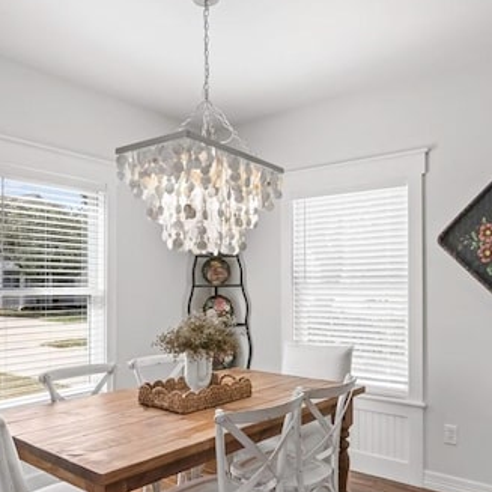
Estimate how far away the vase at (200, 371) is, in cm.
248.4
